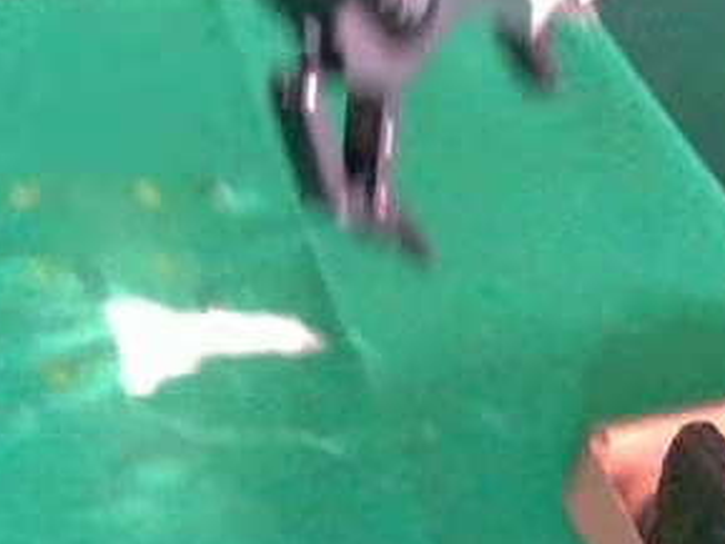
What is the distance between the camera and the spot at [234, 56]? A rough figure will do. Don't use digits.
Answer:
Seventy-one centimetres
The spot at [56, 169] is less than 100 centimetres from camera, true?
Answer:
Yes
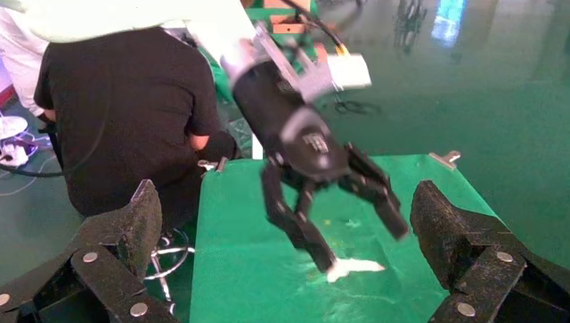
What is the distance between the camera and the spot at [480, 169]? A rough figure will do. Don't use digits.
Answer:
One hundred eighty-nine centimetres
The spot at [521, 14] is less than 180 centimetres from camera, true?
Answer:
No
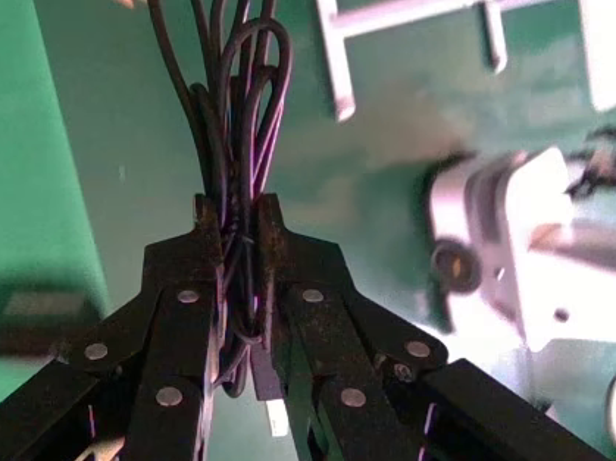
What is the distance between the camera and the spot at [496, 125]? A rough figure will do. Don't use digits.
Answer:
Two hundred twenty-one centimetres
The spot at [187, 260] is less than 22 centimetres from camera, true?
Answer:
Yes
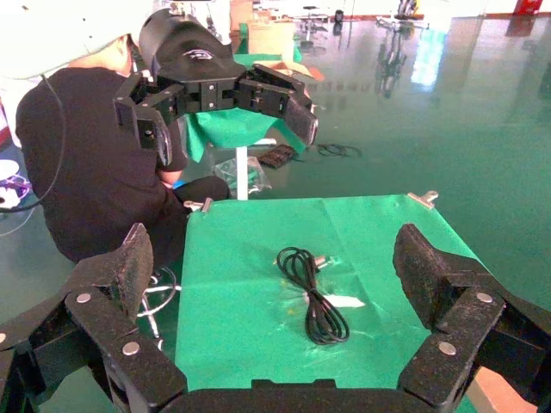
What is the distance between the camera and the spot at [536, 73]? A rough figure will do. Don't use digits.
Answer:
Three hundred fifty-eight centimetres
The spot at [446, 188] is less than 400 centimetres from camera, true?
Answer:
Yes
